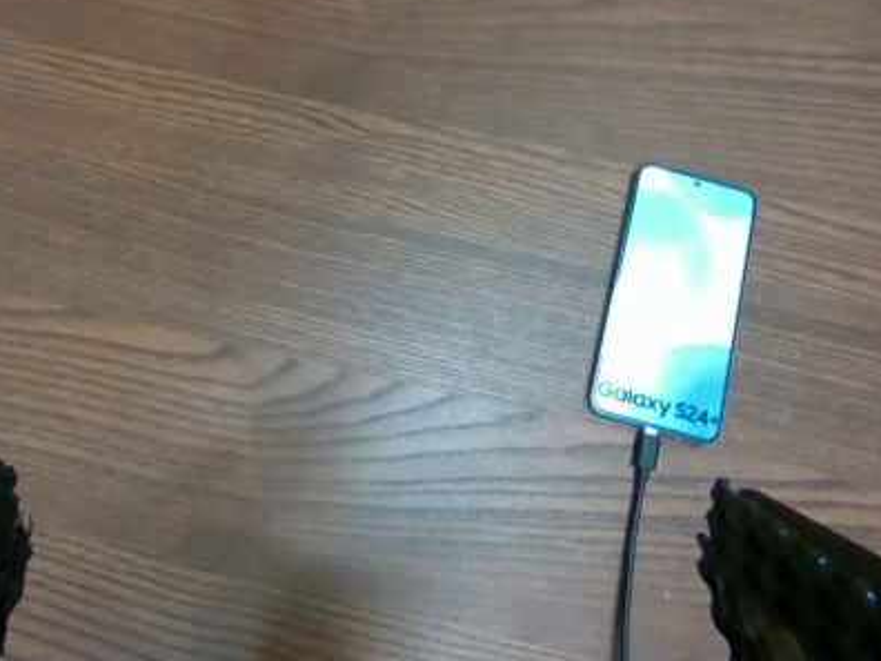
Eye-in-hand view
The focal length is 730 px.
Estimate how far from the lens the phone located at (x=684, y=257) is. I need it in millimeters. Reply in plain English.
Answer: Seen from the camera, the phone located at (x=684, y=257) lies at a depth of 434 mm.
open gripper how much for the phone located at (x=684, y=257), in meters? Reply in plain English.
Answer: The phone located at (x=684, y=257) is roughly 0.075 m across.
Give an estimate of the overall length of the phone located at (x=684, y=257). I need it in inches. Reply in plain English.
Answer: From one end to the other, the phone located at (x=684, y=257) is roughly 6.1 in.
